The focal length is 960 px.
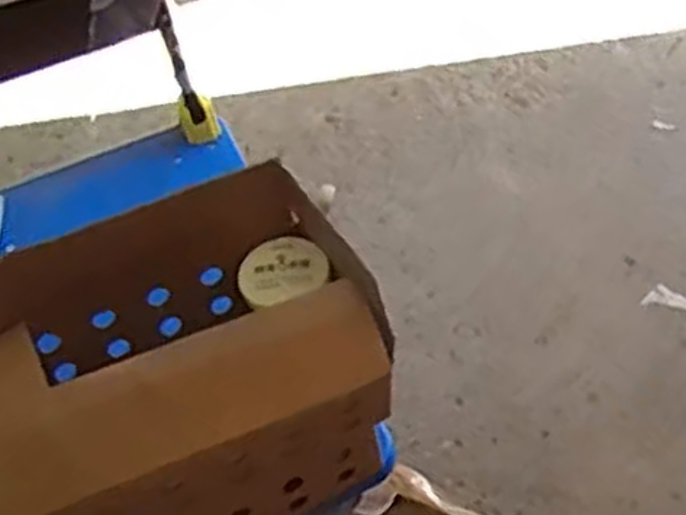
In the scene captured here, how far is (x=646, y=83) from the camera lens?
6.543ft

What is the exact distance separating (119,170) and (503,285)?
73.2cm

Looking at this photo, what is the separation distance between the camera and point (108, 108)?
2275 mm

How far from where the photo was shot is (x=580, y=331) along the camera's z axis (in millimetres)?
1667

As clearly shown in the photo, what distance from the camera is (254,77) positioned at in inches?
84.25

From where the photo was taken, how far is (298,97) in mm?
2092

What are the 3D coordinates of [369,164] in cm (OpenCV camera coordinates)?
(5.5, -19.5, 200.5)

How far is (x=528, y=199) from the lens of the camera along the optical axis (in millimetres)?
1873

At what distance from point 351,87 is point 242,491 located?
113.1cm

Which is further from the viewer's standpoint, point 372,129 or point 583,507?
point 372,129

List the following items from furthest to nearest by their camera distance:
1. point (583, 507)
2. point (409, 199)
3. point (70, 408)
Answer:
1. point (409, 199)
2. point (583, 507)
3. point (70, 408)

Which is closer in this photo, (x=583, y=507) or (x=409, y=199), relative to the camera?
(x=583, y=507)

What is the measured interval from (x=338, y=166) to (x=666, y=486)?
2.974 ft

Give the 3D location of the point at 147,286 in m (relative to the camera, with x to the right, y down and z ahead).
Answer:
(-0.250, 0.037, 1.244)

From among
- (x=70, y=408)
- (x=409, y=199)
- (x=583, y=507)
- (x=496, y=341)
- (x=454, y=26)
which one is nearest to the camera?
(x=70, y=408)

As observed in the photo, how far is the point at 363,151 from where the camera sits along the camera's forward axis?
201.3cm

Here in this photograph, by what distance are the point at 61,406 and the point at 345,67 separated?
143.3 cm

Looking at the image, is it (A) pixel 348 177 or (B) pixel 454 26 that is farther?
(B) pixel 454 26

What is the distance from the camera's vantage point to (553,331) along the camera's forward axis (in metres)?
1.682

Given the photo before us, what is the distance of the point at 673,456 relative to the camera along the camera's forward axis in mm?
1518

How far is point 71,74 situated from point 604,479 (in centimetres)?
144.3

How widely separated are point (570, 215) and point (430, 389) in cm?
45.7

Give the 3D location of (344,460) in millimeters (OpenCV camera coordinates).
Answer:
(3, 263, 1253)
